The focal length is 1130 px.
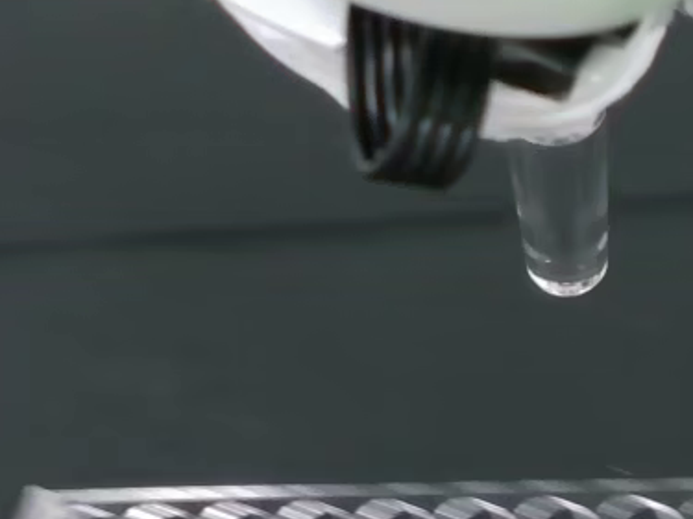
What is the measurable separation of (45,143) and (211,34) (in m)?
0.119

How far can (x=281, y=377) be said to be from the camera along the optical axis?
46.5cm

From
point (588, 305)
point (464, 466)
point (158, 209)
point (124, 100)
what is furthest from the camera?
point (124, 100)

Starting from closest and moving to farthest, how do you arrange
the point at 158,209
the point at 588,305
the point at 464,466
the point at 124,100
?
1. the point at 464,466
2. the point at 588,305
3. the point at 158,209
4. the point at 124,100

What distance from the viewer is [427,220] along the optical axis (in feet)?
1.711

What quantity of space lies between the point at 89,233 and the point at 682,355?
0.276 m

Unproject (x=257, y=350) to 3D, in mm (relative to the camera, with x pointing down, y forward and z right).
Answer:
(38, 477, -37)

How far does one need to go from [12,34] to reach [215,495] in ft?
1.187

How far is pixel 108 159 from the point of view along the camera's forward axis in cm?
57.8

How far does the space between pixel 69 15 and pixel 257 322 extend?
282 mm

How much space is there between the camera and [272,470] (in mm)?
433

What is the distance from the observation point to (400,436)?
437 mm

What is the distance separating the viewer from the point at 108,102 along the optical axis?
612 millimetres

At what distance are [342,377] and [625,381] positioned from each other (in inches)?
4.48

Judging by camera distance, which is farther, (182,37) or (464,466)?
(182,37)

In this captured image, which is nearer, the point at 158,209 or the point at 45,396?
the point at 45,396

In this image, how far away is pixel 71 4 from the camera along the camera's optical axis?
0.684 m

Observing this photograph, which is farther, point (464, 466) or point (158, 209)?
point (158, 209)

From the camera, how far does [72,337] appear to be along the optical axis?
49.3cm

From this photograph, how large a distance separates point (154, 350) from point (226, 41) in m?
0.227

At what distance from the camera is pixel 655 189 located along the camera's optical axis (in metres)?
0.520

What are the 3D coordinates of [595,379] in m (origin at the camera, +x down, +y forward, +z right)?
(0.048, 0.447, 0.100)

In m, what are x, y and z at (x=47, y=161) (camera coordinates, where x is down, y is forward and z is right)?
(-0.049, 0.581, -0.151)
